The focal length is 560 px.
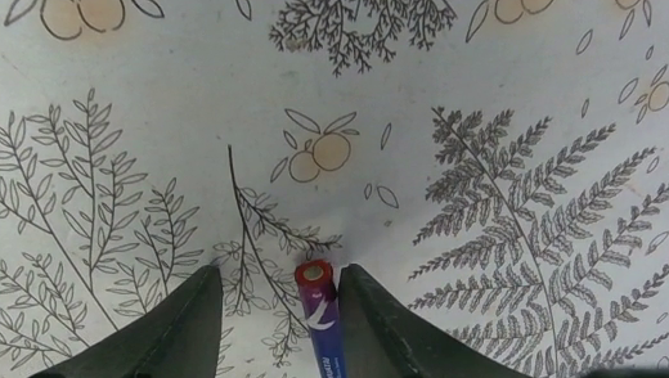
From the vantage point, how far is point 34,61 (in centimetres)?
10.8

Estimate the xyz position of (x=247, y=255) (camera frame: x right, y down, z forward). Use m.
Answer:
(-0.023, 0.018, 0.147)

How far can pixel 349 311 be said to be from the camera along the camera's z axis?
0.415ft

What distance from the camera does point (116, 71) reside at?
0.375 feet

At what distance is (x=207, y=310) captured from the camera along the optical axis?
119 millimetres

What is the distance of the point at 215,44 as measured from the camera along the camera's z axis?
0.385ft

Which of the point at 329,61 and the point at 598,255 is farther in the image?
the point at 598,255

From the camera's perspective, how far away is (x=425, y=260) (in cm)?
16.5

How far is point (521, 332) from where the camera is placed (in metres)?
0.194

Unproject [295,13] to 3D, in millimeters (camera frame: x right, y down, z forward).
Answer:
(-9, -37, 119)

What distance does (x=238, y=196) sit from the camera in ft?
0.451

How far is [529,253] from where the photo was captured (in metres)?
0.175

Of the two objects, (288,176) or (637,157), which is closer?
(288,176)

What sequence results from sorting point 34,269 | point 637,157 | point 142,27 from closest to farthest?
point 142,27
point 34,269
point 637,157

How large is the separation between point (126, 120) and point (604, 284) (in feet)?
0.526

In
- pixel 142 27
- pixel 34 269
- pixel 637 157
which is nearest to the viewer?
pixel 142 27

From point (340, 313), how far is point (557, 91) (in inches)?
3.18

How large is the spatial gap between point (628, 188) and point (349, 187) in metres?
0.087

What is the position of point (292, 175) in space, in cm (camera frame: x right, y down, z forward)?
(-1.1, -0.3, 13.8)

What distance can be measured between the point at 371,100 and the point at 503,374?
7.5cm

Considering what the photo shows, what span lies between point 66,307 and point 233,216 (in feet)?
0.168

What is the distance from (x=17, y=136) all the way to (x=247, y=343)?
8.7 centimetres

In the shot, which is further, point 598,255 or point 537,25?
point 598,255
